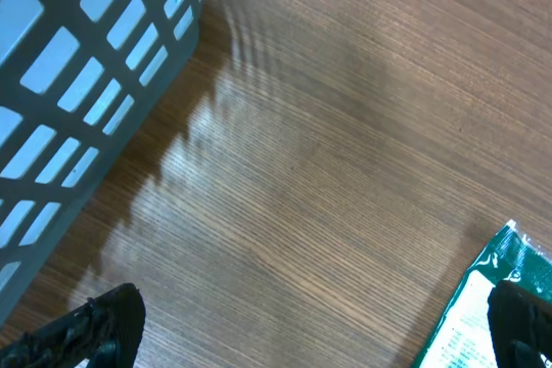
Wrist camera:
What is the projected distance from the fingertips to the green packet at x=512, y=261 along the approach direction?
12.8 centimetres
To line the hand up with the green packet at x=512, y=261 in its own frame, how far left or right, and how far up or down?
Right by 14.8 centimetres, down by 8.9 centimetres
